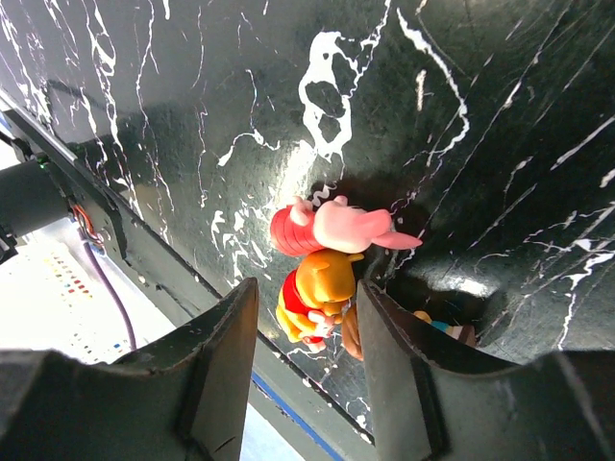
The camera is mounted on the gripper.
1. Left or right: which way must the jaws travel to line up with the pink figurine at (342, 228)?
right
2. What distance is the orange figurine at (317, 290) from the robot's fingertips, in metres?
around 0.005m
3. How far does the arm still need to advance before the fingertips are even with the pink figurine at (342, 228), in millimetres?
around 6mm
